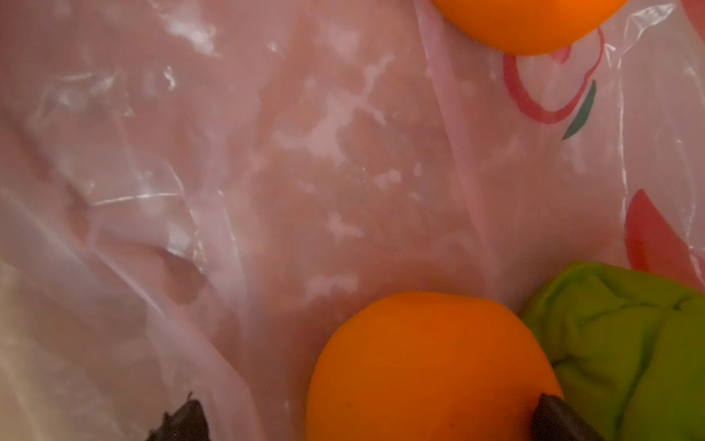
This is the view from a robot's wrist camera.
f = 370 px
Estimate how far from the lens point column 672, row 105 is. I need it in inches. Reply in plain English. The distance between the lens and point column 672, row 105 is 6.1 in.
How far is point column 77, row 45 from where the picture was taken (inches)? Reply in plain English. From the lens, point column 77, row 45 is about 4.2 in away.
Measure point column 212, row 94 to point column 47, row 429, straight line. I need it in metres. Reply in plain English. Straight-line distance, point column 212, row 94 to point column 47, row 429: 0.103 m.
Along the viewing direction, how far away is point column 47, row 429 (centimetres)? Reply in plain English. In this image, the depth of point column 47, row 429 is roughly 11.4 cm.
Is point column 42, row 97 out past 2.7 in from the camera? yes
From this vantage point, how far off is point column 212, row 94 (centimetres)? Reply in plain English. The distance between the lens and point column 212, row 94 is 11.4 cm.
